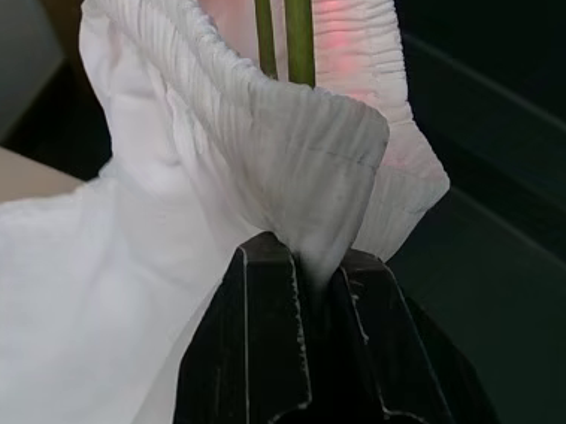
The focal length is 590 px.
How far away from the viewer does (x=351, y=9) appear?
14.1 centimetres

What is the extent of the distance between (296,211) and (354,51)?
73 millimetres

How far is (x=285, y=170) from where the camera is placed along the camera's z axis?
7.8cm

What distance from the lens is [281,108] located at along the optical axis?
0.07 metres

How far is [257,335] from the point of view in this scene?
66mm

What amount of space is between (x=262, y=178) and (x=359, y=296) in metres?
0.02

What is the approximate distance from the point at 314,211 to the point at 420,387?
0.086ft

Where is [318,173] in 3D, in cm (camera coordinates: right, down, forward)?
(0.5, -0.5, 7.7)

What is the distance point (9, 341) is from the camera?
314mm

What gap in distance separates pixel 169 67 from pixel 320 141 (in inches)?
1.68

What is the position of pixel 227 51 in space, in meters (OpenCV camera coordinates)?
(-0.008, -0.023, 0.083)

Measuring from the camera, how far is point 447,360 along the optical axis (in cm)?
6.7

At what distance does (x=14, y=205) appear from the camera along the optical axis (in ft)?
1.18

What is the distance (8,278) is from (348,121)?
0.31 metres

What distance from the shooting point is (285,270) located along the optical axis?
0.242ft

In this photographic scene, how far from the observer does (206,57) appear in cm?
8.7

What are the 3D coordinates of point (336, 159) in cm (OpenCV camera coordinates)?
(0.7, -0.7, 7.6)
